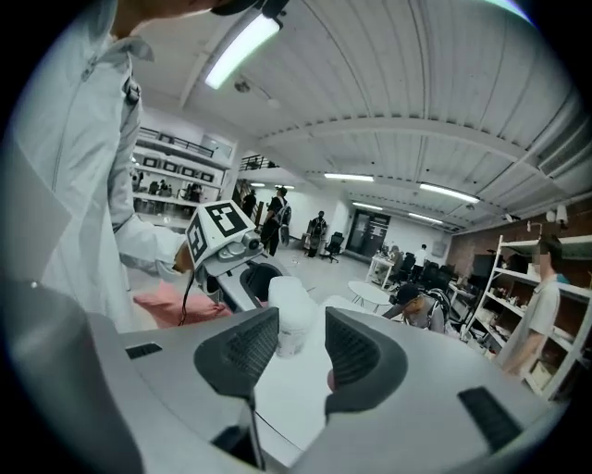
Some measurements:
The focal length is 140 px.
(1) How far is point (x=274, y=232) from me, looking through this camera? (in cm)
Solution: approximately 309 centimeters
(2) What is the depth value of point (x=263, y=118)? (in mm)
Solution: approximately 2508 millimeters
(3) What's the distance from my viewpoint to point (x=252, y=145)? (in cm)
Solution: approximately 352 centimeters
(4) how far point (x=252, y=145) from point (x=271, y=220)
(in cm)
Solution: approximately 243 centimeters
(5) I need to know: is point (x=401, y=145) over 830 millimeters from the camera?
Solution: yes
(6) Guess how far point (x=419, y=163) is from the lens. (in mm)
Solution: approximately 2274 millimeters
